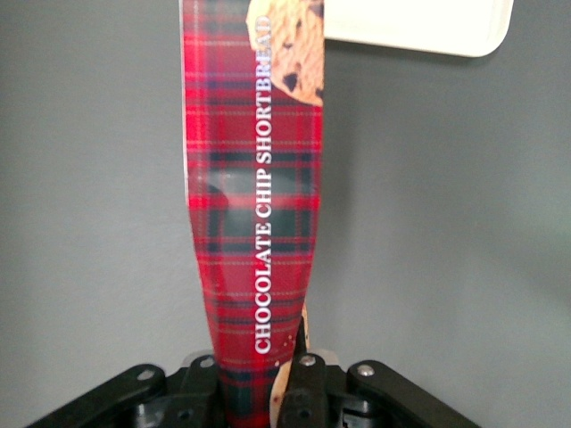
Q: Point (290, 100) is how far from the red cookie box at (254, 205) (centimetres)? Round it. Say it as you would aloud.
A: Three centimetres.
Q: what's the real distance point (81, 119) to the tray at (419, 27)
Report lengths in centimetres. Round it. Say it as you would aloud.
A: Thirty-six centimetres.
Q: Depth check: is the tray at (419, 27) in front of the red cookie box at (254, 205) from the camera's point of view? Write 1 for yes and 0 for no.
A: 0
Q: Can you tell me which is farther away, point (81, 119) or point (290, 100)?
A: Point (81, 119).
